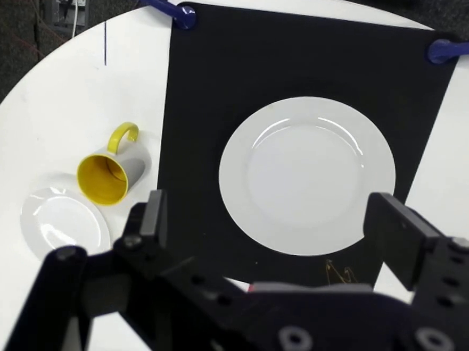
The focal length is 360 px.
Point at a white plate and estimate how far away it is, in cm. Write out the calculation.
Location: (306, 163)
Endpoints: (259, 243), (349, 107)
Apparent size = √((349 - 259)² + (243 - 107)²) = 163 px
True size ≈ 24.1 cm
Depth = focal length · true size / apparent size = 360 · 24.1 / 163 = 53.2 cm
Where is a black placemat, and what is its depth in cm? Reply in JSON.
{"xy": [256, 57], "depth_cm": 51.2}
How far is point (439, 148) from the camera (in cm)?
49.0
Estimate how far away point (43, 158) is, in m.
0.66
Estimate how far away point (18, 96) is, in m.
0.64
